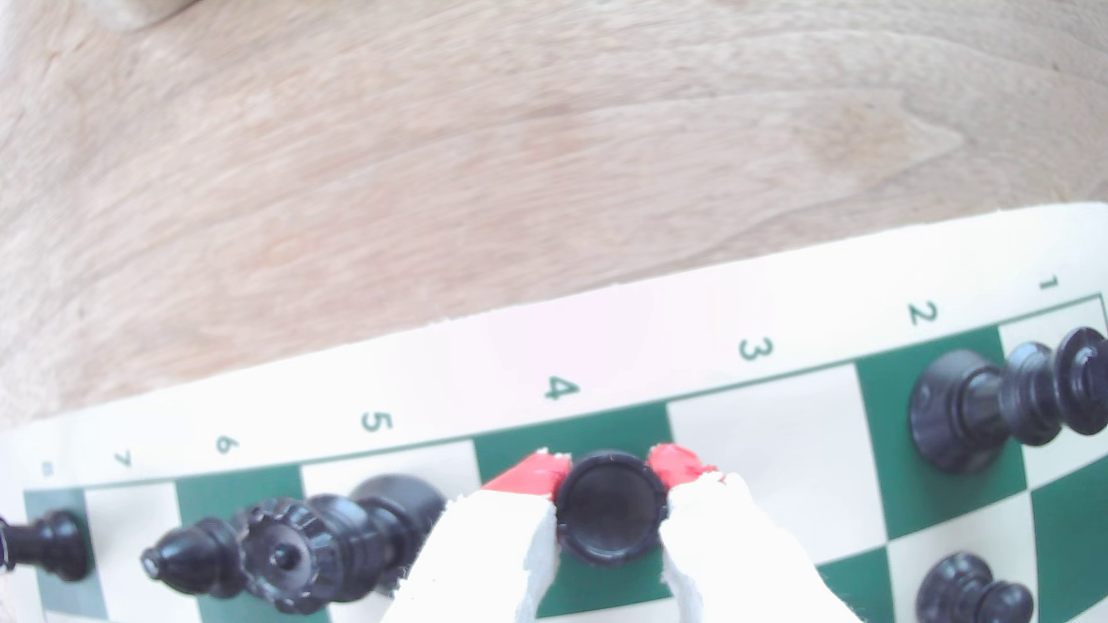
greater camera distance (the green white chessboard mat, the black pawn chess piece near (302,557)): The green white chessboard mat.
